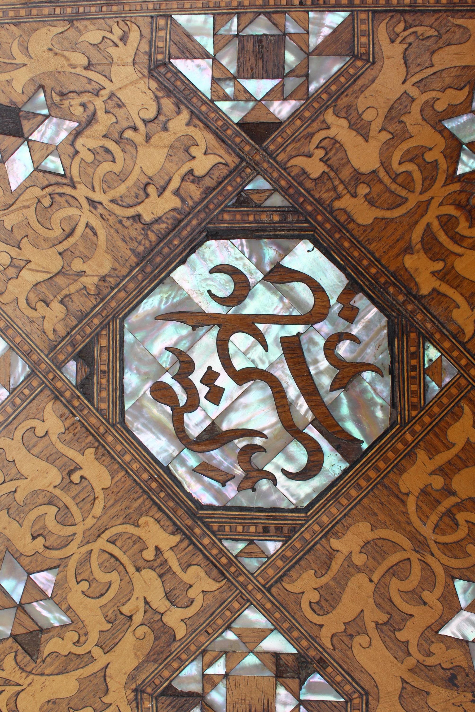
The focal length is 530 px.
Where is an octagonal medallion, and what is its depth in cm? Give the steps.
Pixel: (256, 371)
Opposite edges: (251, 506), (262, 239)
Apparent size = sqrt((262 - 251)**2 + (506 - 239)**2) = 267 px
Real size ~ 12.1 cm
Distance = focal length * real size / apparent size = 530 * 12.1 / 267 = 24.0 cm
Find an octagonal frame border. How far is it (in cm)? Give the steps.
Pixel: (345, 480)
Opposite edges: (97, 389), (419, 409)
Apparent size = sqrt((419 - 97)**2 + (409 - 389)**2) = 323 px
Real size ~ 14.4 cm
Distance = focal length * real size / apparent size = 530 * 14.4 / 323 = 23.6 cm
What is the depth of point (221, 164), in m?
0.240
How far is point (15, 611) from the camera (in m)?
0.238
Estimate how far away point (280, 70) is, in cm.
24.0
